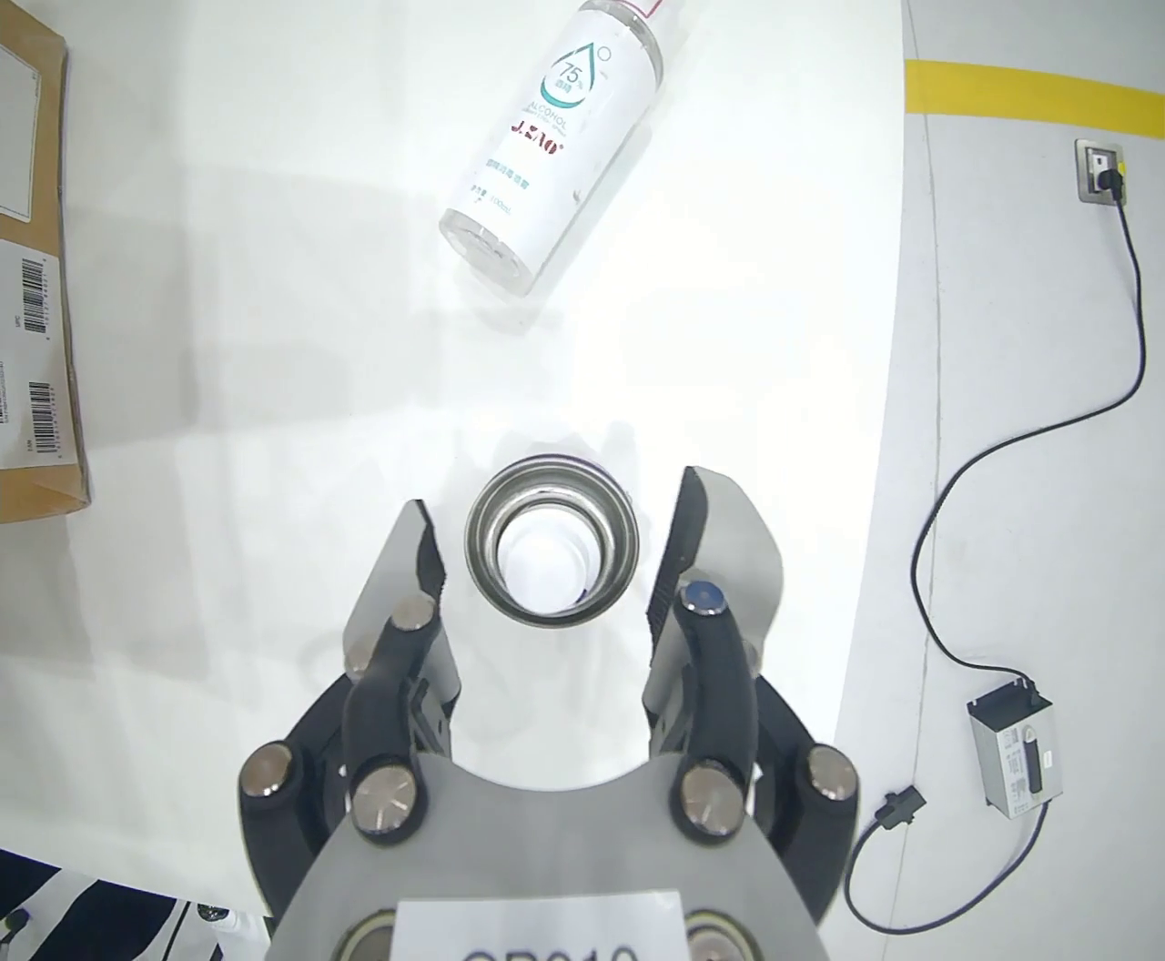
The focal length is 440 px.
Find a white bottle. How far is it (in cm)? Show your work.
Location: (535, 171)
Edges: (518, 96), (612, 158)
Apparent size = sqrt((612 - 518)^2 + (158 - 96)^2) = 113 px
Real size ≈ 3.7 cm
Distance = focal length * real size / apparent size = 440 * 3.7 / 113 = 14.4 cm
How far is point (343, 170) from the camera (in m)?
0.180
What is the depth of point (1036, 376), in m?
0.711
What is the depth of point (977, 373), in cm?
71.7
